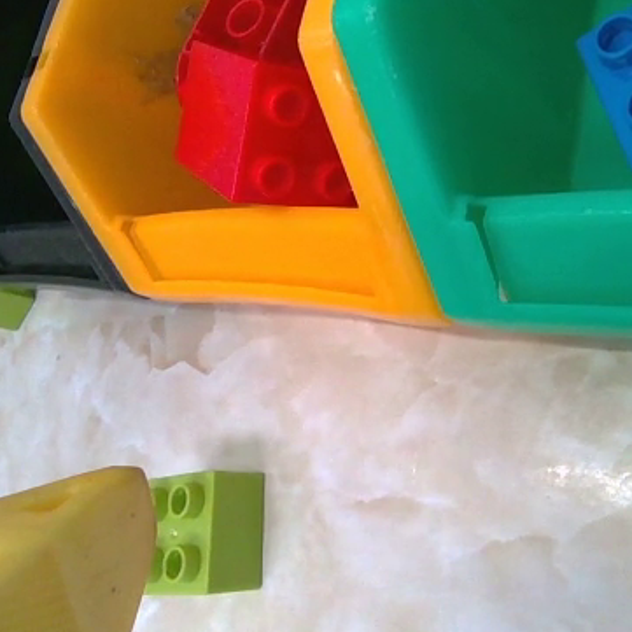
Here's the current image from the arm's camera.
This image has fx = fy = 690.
how much sideways and how much vertical for the gripper to target the orange-yellow rectangular plastic bin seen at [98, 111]
Report lengths in millimetres. 93 mm left / 20 mm up
How far forward along the gripper's axis does the orange-yellow rectangular plastic bin sit relative to the gripper's fingertips? Report lengths in millimetres. 128 mm
